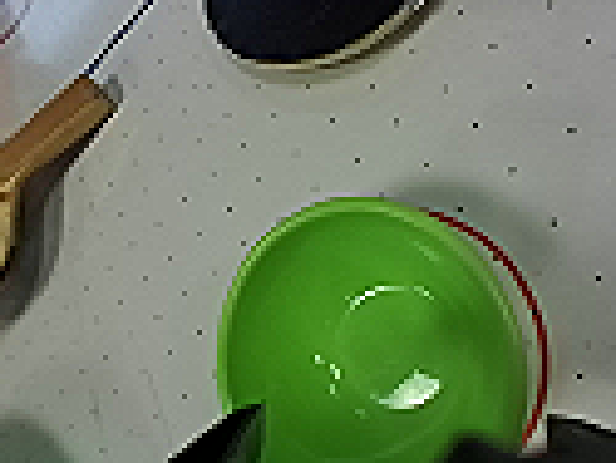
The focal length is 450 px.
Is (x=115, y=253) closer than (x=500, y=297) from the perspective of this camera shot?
No

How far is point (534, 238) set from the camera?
0.167 m

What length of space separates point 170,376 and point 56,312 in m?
0.129

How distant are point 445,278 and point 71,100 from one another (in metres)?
0.289

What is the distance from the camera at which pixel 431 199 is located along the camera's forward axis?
0.635 feet

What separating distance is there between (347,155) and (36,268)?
0.919 ft

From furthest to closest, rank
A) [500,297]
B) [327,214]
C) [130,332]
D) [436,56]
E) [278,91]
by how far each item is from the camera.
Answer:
1. [130,332]
2. [278,91]
3. [436,56]
4. [327,214]
5. [500,297]

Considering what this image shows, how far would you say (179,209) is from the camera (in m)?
0.284

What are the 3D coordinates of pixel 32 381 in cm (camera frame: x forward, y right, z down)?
(34.6, -20.3, 11.2)

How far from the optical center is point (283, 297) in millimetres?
191

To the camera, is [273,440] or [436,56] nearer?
[273,440]

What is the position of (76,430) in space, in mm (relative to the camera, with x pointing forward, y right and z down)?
(309, -153, 133)

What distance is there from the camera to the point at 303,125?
0.239 meters

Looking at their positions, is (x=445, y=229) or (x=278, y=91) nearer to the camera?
(x=445, y=229)

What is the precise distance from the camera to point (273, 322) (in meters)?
0.191

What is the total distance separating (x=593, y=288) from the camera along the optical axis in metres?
0.154

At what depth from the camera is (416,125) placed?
202mm

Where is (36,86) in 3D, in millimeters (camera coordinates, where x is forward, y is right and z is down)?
(410, -236, -128)

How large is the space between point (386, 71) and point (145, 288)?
19.7 centimetres

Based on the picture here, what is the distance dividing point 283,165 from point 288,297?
8.3cm

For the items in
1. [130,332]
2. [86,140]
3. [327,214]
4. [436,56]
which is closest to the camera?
[327,214]

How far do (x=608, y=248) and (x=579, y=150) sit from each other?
39mm

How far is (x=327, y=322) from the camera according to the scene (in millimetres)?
198
